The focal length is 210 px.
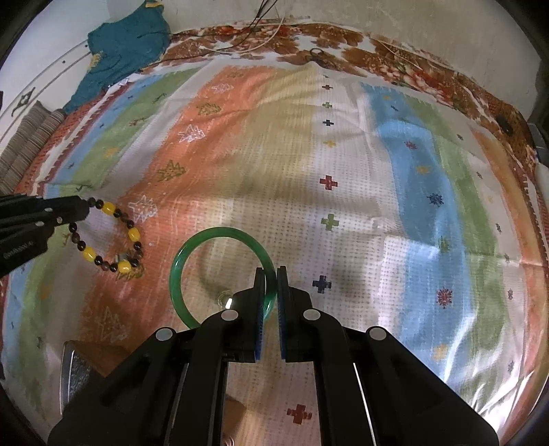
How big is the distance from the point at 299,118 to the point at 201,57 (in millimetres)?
445

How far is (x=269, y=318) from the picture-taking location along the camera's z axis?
15.9 centimetres

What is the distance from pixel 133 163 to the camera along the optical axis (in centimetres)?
24.1

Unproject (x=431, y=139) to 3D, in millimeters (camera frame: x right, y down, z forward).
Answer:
(279, -152, 275)

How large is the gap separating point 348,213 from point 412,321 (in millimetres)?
123

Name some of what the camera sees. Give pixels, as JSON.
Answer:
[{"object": "green bangle", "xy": [213, 233]}]

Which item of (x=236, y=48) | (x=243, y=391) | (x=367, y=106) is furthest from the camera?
(x=236, y=48)

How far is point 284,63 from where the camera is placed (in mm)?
395

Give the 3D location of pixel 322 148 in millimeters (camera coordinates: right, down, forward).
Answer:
(60, -94, 243)

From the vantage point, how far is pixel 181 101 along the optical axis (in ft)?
1.01

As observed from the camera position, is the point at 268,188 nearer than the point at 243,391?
No

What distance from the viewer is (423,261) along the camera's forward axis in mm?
172

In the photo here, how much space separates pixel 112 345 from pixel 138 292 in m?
0.07

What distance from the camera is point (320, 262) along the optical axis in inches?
7.02

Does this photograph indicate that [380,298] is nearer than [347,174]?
Yes

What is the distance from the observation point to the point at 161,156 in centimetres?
24.6

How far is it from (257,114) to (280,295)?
27.2cm

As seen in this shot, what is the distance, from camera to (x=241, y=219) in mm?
194
